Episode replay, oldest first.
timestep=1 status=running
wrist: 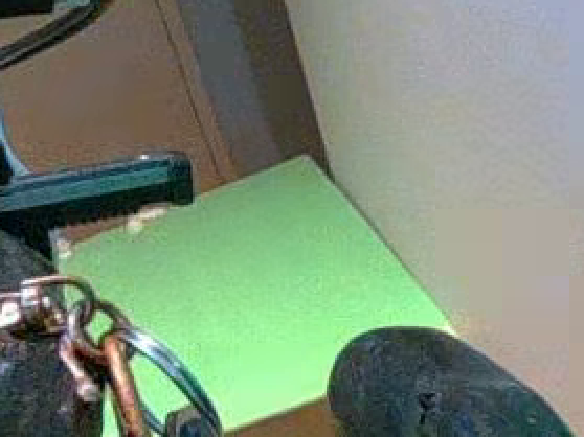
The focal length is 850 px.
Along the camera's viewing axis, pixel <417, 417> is 8.1 centimeters out.
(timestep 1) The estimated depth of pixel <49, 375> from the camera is 8.1 centimeters.
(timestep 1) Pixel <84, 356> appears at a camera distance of 9.2 centimeters.
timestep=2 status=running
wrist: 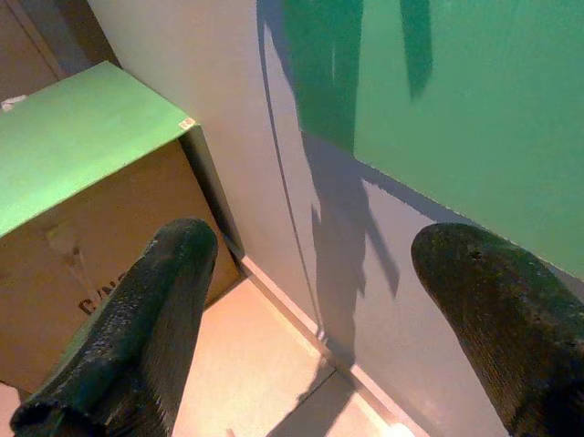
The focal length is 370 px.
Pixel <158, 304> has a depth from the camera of 6.5 centimeters.
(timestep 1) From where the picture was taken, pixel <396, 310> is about 85.5 centimeters away.
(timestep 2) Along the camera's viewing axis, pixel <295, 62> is 28.8 centimeters out.
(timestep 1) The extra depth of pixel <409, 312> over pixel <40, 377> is 75.6 centimeters.
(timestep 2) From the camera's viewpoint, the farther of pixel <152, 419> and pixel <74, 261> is pixel <74, 261>.
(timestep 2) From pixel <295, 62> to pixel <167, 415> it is 27.1 centimeters.
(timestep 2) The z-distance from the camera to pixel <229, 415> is 81.4 centimeters.
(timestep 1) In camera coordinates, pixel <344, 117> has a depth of 91.4 centimeters.
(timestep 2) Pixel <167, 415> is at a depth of 6.7 centimeters.
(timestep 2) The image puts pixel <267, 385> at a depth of 84.3 centimeters.
